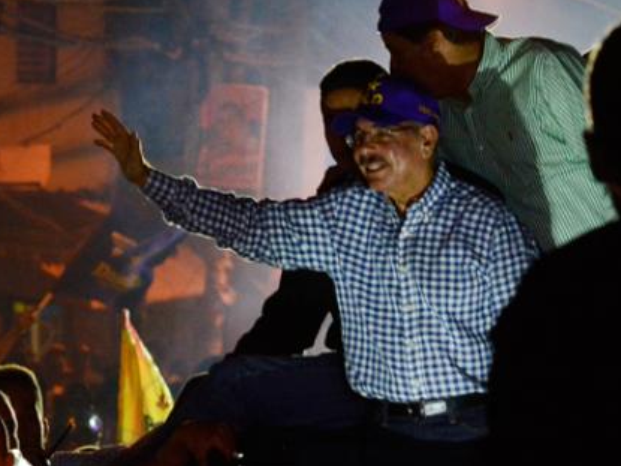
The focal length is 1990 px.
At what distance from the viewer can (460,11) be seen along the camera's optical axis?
6136mm

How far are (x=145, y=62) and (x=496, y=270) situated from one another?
2171 cm

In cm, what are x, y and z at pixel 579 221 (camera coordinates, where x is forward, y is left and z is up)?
(591, -79, 3)

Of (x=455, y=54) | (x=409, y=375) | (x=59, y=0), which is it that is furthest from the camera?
(x=59, y=0)

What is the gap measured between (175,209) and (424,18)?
3.26 ft

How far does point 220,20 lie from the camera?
1048 inches

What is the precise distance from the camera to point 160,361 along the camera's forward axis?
89.3 ft

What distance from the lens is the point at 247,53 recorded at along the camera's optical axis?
27.0 m

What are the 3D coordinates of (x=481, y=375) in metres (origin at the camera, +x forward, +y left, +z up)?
(5.21, -0.44, -0.37)

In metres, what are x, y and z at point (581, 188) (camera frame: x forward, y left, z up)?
(5.92, -0.79, 0.13)

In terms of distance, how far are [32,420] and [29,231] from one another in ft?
63.2

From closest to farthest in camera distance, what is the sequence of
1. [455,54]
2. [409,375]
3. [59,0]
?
[409,375]
[455,54]
[59,0]

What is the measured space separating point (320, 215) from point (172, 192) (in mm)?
574

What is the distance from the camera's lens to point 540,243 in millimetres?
5963

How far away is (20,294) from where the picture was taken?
2627cm

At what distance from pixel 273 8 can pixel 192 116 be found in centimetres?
182

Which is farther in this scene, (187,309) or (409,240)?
(187,309)

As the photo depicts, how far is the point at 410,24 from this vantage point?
609 centimetres

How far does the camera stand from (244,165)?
27.6 m

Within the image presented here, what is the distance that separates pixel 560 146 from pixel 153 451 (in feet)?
5.00

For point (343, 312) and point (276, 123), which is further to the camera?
point (276, 123)

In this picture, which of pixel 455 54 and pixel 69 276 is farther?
pixel 69 276

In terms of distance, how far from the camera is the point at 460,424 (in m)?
5.17
